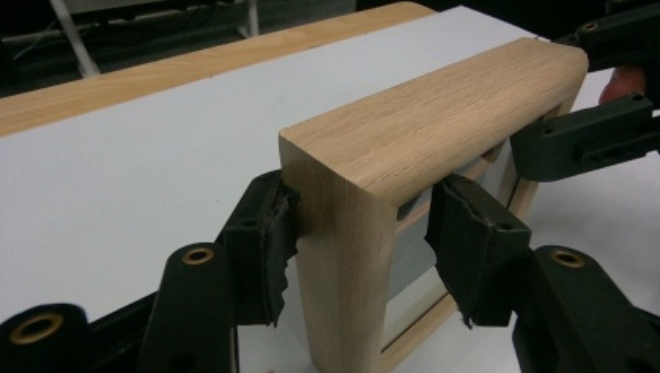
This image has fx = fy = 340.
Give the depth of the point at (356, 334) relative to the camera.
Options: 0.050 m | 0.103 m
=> 0.103 m
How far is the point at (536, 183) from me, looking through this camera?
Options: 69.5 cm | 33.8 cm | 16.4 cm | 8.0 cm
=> 16.4 cm
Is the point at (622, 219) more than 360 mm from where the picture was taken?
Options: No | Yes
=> No
